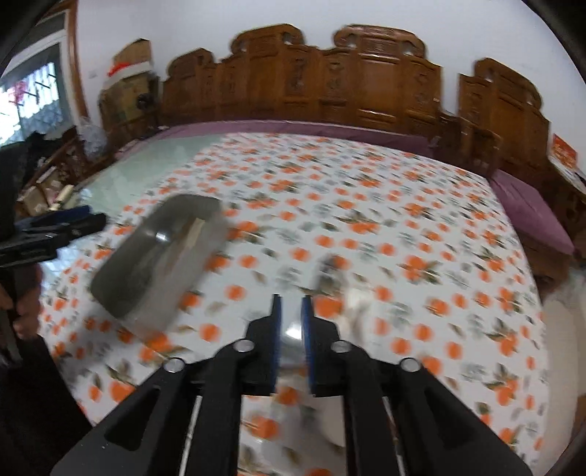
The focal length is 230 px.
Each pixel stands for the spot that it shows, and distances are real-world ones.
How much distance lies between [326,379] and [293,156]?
0.526 meters

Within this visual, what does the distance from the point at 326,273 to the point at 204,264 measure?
0.502 feet

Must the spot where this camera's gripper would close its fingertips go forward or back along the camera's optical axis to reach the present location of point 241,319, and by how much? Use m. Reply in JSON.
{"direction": "forward", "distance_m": 0.101}

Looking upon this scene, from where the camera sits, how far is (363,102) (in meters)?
0.992

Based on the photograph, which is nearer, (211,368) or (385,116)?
(211,368)

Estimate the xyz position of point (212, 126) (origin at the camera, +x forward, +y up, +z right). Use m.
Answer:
(1.272, 0.800, -0.519)

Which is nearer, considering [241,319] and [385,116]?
[241,319]

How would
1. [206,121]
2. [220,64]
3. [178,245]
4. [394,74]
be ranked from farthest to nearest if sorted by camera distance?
[206,121]
[220,64]
[394,74]
[178,245]

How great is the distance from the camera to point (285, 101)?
3.772ft

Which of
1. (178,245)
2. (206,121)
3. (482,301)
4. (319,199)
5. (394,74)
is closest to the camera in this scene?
(482,301)

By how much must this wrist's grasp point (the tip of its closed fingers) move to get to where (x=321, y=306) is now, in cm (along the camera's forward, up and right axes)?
(10.8, -2.8, 3.1)

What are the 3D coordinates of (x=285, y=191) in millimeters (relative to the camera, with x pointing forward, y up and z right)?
(403, 102, -11)

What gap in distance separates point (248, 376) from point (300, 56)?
1468mm

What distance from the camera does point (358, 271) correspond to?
26.8 cm

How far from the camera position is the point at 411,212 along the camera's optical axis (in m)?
0.346

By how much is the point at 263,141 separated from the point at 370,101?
778 mm

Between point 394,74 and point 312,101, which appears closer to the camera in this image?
point 394,74

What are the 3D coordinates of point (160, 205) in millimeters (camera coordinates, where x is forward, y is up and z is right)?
(311, 65, -207)

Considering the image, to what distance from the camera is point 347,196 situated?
0.384 metres

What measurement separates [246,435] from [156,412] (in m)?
0.156

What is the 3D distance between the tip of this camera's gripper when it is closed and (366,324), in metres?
0.126

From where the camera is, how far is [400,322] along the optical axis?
8.47 inches

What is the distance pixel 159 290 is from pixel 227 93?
1.549m

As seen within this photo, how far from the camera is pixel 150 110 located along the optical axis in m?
1.387

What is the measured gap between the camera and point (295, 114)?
1167 mm

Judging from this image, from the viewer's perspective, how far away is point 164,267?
28.5 centimetres

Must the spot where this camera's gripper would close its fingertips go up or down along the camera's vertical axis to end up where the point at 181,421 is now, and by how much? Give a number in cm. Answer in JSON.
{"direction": "down", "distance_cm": 1.6}
